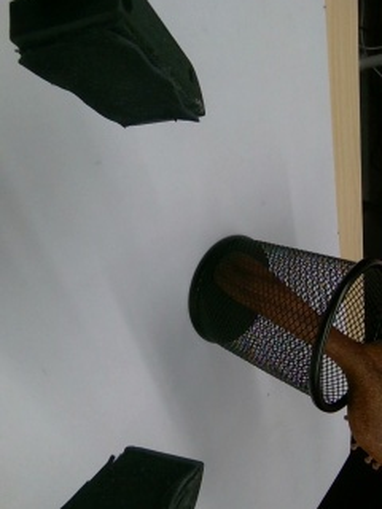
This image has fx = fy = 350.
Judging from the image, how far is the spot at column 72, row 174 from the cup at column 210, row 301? 0.115 metres
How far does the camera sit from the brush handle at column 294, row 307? 0.181 metres
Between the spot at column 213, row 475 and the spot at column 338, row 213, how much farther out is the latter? 0.091 metres
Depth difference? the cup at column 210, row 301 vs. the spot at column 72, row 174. 0.057 metres
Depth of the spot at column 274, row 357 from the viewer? 0.191 metres
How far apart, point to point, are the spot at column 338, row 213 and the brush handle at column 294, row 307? 0.248 metres
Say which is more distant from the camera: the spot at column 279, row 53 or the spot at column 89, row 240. the spot at column 279, row 53
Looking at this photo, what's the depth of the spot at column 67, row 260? 0.176 metres
